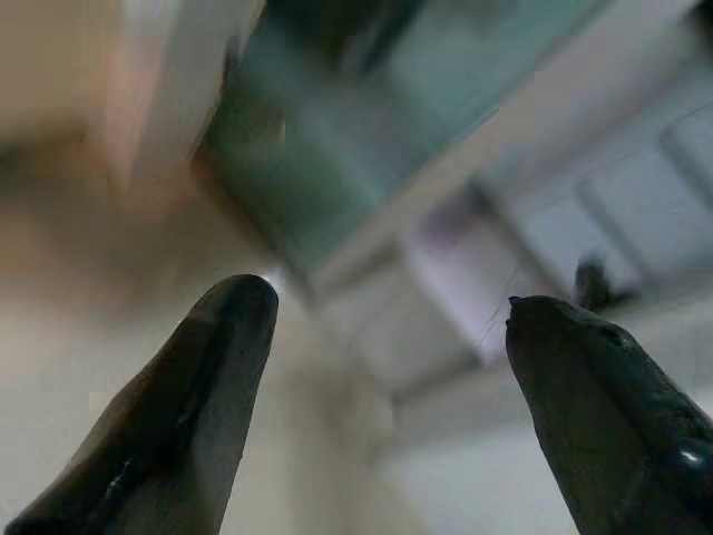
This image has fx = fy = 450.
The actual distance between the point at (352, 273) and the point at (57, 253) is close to 23.2 inches.
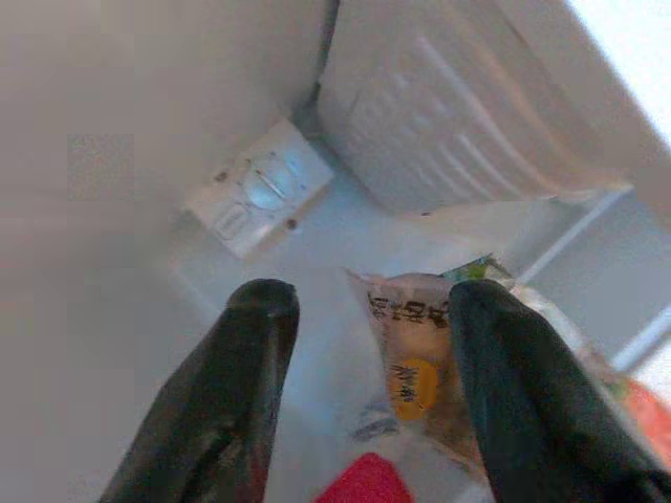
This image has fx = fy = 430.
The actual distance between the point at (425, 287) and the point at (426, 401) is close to 1.2 inches.
